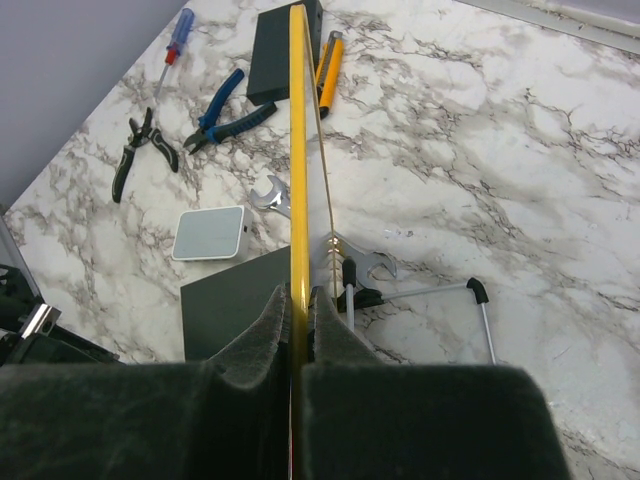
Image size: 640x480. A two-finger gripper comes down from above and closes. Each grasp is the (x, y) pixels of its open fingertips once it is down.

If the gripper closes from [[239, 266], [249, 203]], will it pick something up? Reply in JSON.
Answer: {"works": false, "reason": "off_balance"}

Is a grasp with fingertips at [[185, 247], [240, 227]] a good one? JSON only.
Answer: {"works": false, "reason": "too_narrow"}

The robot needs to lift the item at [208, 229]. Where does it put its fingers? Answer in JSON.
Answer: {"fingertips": [[221, 269], [247, 205]]}

